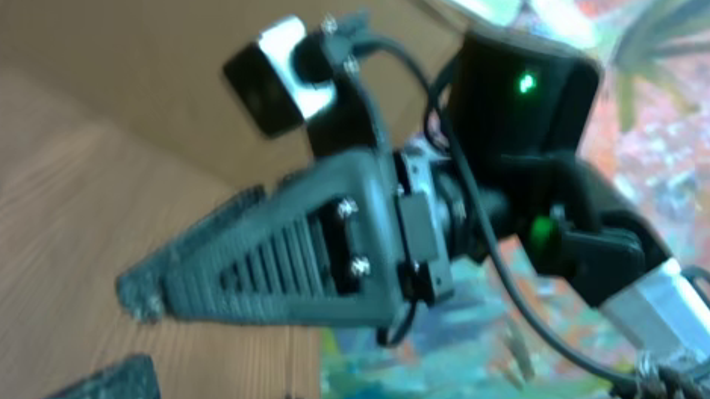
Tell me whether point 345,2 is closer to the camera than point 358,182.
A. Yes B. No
B. No
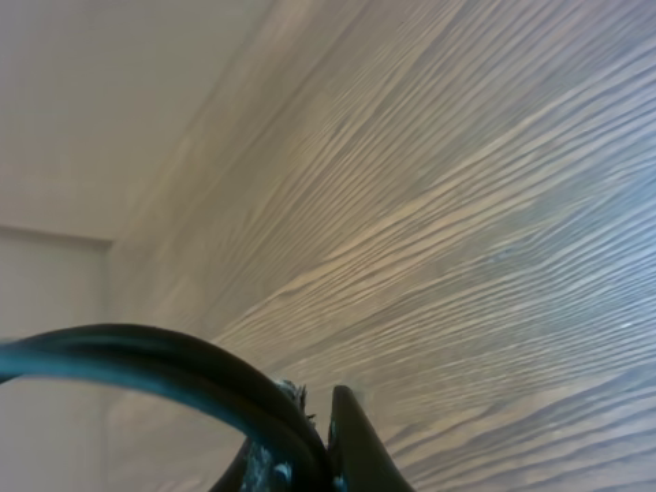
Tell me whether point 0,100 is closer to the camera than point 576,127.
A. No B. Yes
A. No
